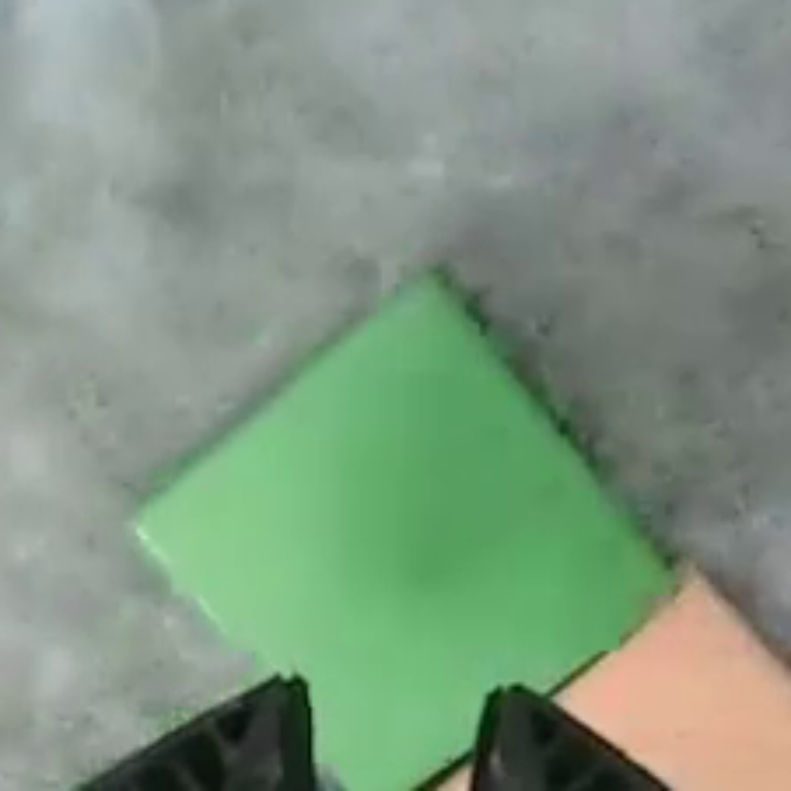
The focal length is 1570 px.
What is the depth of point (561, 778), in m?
0.12
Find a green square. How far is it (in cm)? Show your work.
Location: (400, 533)
Edges: (263, 660), (555, 431)
Size in pixels = sqrt((555 - 263)^2 + (660 - 431)^2) = 371 px
Actual size ≈ 3.4 cm
Distance = focal length * actual size / size in pixels = 1570 * 3.4 / 371 = 14.4 cm
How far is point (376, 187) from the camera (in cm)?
14.1
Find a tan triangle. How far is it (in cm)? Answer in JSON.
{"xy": [687, 694], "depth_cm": 14.3}
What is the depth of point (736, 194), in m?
0.14
